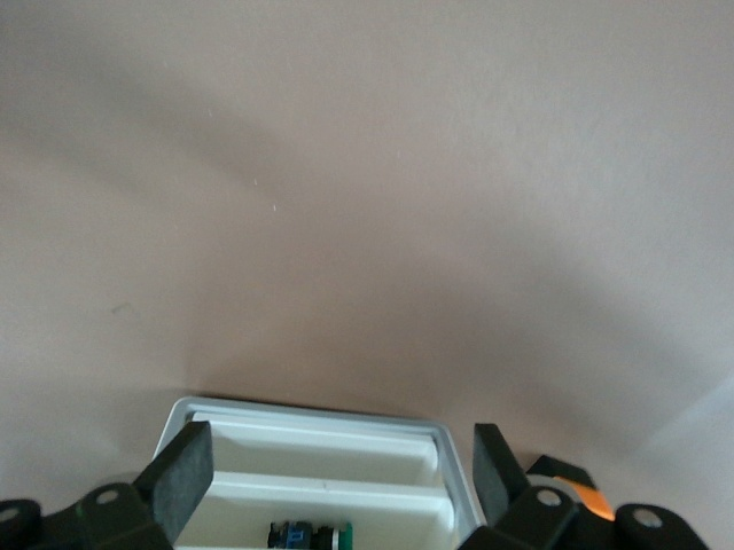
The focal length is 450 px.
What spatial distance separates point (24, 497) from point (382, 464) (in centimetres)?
41.3

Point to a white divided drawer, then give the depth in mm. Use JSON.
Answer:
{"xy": [310, 414], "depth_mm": 460}

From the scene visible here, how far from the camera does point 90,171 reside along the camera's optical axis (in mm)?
345

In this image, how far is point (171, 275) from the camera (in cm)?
39.1

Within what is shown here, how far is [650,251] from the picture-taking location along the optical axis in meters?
0.410

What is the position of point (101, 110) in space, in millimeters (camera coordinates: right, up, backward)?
(-199, 125, -326)

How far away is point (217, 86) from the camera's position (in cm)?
32.4

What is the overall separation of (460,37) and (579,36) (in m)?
0.089

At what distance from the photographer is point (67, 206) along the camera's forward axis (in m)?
0.357

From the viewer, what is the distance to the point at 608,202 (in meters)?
0.385

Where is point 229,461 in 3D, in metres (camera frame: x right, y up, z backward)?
(-0.145, -0.188, -0.457)

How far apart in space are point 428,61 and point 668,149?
0.216m

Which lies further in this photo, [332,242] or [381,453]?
[381,453]

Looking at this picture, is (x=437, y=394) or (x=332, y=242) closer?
(x=332, y=242)

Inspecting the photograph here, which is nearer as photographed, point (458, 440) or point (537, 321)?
point (537, 321)

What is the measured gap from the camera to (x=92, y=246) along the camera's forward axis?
374 mm

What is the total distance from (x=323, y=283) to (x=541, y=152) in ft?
0.707

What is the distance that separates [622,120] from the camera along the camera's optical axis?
13.91 inches
